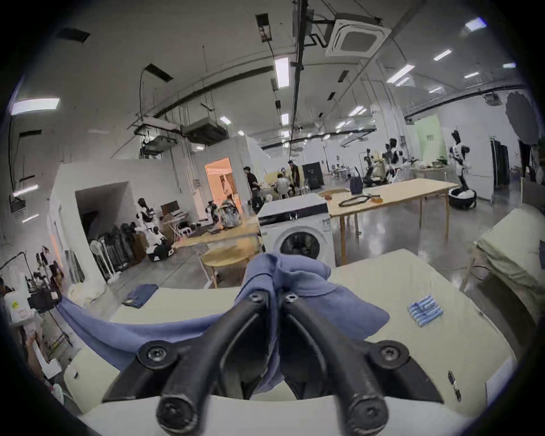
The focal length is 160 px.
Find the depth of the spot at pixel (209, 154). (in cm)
Roughly 602.0 centimetres.
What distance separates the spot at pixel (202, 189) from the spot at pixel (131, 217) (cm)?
Around 314.6 centimetres.
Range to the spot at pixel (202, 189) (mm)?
I'd say 6355 millimetres.
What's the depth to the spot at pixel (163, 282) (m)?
I'd say 2.252 metres.
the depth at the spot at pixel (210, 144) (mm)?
5887 millimetres, roughly.
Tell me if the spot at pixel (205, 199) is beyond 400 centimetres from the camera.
yes
